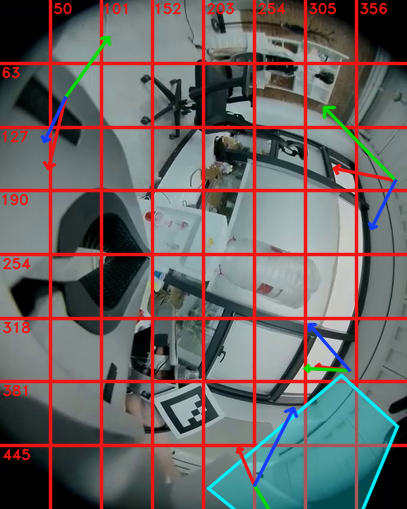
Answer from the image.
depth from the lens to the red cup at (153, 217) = 21 inches.
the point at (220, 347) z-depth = 37 inches.
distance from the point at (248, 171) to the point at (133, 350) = 68 inches.
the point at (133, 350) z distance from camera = 6 inches.
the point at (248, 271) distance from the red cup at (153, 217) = 20 inches.
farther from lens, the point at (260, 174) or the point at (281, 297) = The point at (260, 174).
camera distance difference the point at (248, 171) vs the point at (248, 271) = 29 inches.
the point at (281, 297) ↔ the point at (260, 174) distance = 56 inches.
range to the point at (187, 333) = 43 inches.
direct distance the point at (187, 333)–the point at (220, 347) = 14 inches.
